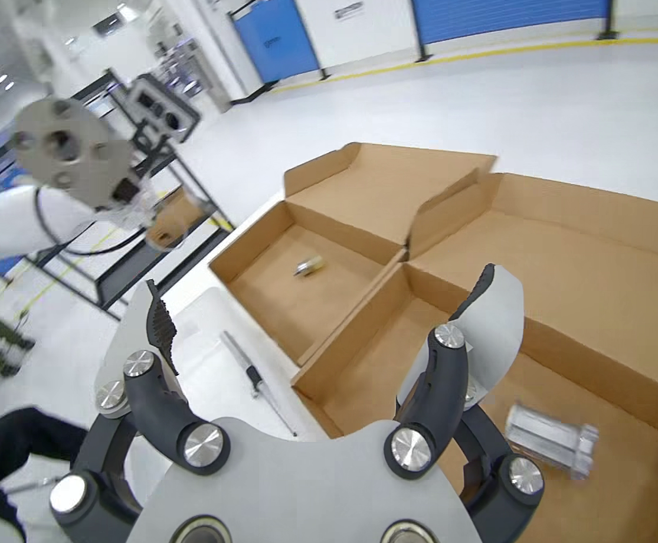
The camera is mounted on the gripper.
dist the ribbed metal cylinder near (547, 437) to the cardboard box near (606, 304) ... 15 cm
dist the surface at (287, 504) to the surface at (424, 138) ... 204 cm
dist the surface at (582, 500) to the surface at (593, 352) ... 13 cm
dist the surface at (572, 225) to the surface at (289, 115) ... 327 cm
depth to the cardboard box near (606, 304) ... 28 cm
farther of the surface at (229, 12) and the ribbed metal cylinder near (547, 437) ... the surface at (229, 12)
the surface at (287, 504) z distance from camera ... 6 cm
